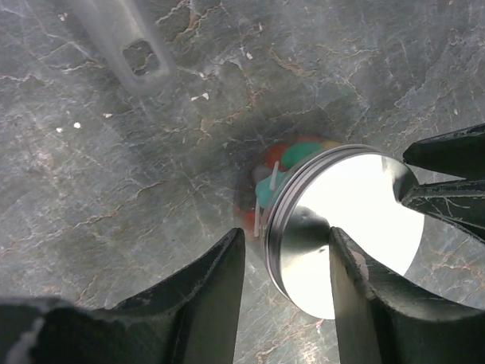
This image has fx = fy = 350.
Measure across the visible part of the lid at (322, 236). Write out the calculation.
Physical size: about 8.1 cm
Edges: (269, 270), (415, 178)
Size in the image = sqrt((415 - 269)^2 + (270 - 178)^2) = 173 px
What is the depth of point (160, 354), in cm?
5.3
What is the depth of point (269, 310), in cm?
23.2
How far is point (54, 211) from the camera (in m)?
0.161
